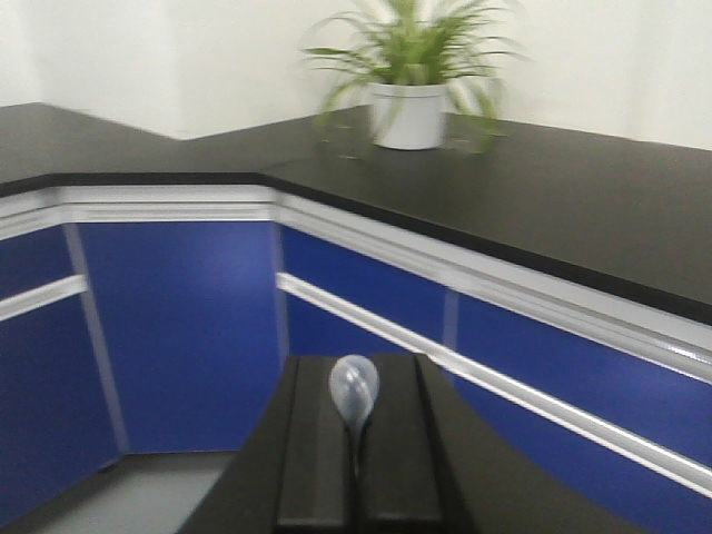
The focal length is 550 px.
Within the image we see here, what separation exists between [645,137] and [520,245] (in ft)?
2.293

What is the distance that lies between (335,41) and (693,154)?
2.918 ft

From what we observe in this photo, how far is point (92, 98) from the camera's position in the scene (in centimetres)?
139.7

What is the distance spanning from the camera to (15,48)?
1.533m

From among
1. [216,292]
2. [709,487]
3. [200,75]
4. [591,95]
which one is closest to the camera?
[709,487]

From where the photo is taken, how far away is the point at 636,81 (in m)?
1.207

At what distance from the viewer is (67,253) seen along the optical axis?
1.050 meters

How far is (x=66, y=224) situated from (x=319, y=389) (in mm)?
1073

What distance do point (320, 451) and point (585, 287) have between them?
0.661 meters

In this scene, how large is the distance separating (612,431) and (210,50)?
1.041m

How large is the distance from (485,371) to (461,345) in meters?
0.052

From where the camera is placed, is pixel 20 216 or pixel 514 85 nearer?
pixel 20 216

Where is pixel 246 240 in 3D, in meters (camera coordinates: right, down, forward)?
(-0.213, -0.018, 1.070)

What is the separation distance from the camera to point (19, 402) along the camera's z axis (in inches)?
41.50

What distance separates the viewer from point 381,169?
1.039 meters

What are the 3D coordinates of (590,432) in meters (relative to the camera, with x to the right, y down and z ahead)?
(0.319, 0.248, 0.755)

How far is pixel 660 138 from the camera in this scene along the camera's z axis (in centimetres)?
121.5

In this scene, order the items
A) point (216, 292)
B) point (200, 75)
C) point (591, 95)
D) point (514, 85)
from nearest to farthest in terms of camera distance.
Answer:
point (216, 292) → point (200, 75) → point (591, 95) → point (514, 85)

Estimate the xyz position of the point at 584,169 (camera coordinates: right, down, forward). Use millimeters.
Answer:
(427, -151, 1032)

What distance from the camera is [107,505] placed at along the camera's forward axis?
1.262 m

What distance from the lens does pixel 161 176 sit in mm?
1004

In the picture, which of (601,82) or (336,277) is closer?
(336,277)

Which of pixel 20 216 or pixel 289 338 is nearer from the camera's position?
pixel 20 216
